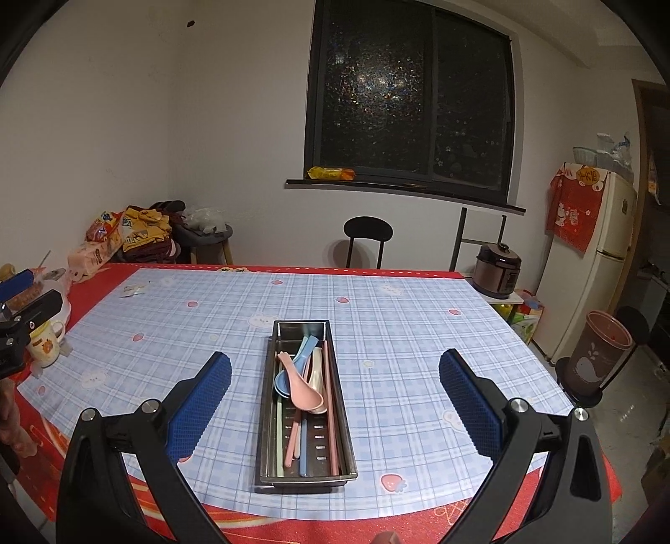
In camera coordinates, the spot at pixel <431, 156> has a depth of 1.387 m.
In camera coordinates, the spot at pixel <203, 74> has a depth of 0.996 m.
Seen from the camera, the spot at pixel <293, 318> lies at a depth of 0.521 m.
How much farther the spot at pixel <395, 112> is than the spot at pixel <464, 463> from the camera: 1.034 m.
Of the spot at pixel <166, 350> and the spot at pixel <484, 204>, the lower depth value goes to the spot at pixel <166, 350>.
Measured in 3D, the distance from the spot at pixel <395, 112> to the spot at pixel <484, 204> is 0.793 m.
